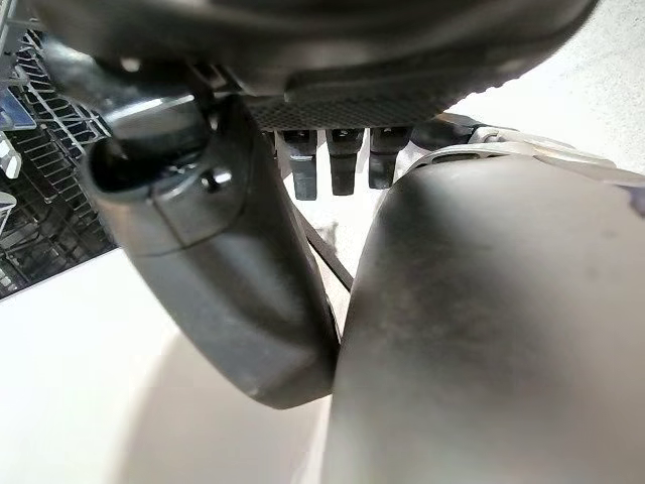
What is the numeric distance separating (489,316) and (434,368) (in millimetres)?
16

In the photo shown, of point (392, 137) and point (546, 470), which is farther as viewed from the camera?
point (392, 137)

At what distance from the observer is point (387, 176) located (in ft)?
0.549

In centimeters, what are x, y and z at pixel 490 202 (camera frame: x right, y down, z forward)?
(4.8, -1.4, 8.8)

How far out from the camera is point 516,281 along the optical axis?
0.065m

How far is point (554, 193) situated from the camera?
0.276ft

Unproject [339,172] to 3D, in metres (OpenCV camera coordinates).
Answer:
(0.009, -0.043, 0.167)

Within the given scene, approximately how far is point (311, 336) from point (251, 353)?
0.015 metres

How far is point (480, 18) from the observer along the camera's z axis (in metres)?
0.043

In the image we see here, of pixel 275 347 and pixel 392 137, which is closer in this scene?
pixel 275 347

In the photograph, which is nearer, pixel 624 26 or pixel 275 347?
pixel 275 347

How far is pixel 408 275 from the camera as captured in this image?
0.077m

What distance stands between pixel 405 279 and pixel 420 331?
0.63 inches

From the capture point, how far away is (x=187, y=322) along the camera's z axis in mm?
66

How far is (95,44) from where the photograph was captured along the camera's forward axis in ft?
0.138

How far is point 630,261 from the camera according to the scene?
0.060 meters

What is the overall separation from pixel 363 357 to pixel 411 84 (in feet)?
0.184
